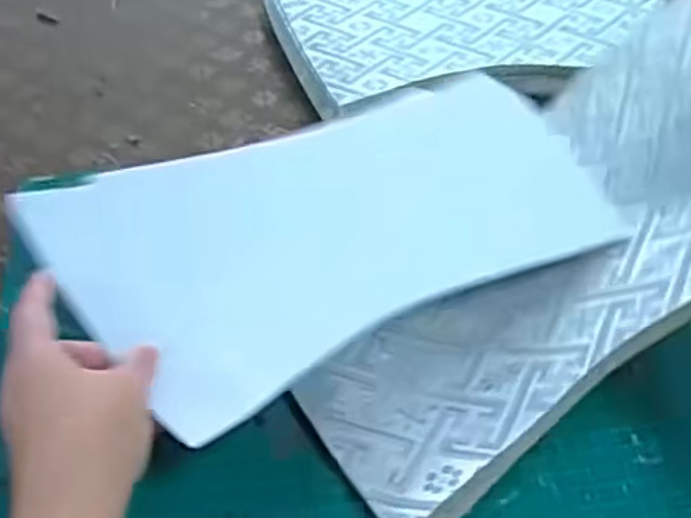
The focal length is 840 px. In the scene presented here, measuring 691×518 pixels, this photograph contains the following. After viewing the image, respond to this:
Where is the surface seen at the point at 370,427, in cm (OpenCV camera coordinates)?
(1.3, 8.8, 43.9)

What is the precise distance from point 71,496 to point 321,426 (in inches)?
5.92

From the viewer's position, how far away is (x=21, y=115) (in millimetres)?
656

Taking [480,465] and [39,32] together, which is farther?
[39,32]

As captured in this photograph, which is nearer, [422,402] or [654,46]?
[422,402]

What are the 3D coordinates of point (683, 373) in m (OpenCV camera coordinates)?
(0.192, 0.065, 0.476)

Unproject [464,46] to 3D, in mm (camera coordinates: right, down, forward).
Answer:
(93, -167, 660)

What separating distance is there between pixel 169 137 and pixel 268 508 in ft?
1.060

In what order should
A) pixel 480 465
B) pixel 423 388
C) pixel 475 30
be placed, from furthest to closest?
pixel 475 30 > pixel 423 388 > pixel 480 465

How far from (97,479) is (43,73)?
0.455 m

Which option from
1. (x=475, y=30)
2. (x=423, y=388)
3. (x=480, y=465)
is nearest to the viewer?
(x=480, y=465)

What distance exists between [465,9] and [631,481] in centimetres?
42.8

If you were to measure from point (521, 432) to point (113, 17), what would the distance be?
1.797ft

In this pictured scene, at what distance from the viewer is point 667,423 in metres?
0.450

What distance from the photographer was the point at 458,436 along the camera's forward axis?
42.4 centimetres

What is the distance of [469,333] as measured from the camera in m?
0.466

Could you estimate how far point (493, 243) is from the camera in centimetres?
49.1

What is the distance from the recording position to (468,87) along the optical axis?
59.6 centimetres

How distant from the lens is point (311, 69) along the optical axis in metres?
0.654

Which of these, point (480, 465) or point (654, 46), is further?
point (654, 46)

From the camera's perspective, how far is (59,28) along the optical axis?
739 millimetres

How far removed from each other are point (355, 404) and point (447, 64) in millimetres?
308

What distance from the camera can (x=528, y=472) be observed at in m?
0.431
